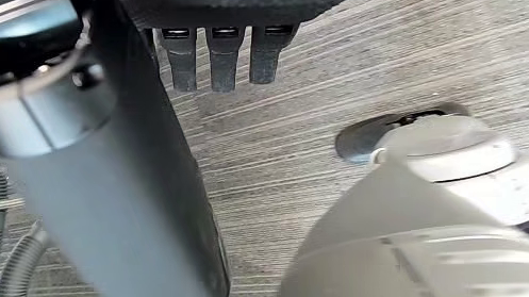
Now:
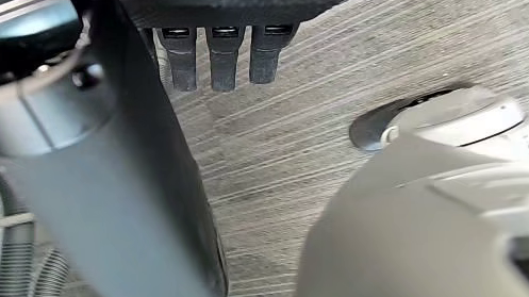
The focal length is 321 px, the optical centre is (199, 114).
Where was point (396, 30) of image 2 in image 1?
[391, 44]
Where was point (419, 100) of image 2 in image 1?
[408, 118]
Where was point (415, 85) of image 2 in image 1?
[405, 102]
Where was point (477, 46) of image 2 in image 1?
[468, 69]
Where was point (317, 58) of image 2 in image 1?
[311, 64]
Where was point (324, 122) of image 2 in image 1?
[311, 130]
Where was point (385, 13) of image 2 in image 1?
[382, 26]
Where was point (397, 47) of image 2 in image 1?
[391, 61]
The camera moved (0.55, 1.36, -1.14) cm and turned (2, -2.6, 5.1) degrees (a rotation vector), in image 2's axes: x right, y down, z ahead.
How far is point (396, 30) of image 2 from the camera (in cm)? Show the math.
Same point in image 1: (391, 44)
Lens distortion: small
Without the rotation = (391, 44) rotated by (-2, 2.6, -5.1) degrees = (403, 36)
Parallax in x = 403 - 396 = 7 px, too small to triangulate
Depth by eye ≈ 53.6 cm
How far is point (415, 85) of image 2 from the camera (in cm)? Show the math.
Same point in image 1: (405, 102)
Lens distortion: small
Without the rotation = (405, 102) rotated by (-2, 2.6, -5.1) degrees = (424, 94)
Parallax in x = 424 - 415 = 9 px, too small to triangulate
Depth by eye ≈ 52.3 cm
